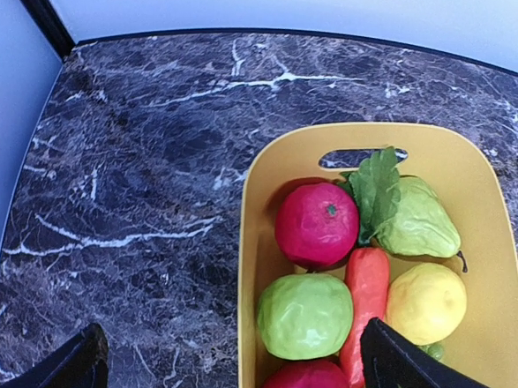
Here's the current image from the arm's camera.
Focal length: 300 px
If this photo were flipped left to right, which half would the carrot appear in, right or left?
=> Left
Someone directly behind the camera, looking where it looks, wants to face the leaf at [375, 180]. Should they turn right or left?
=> Right
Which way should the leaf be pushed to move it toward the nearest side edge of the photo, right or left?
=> Right
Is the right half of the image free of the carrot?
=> No
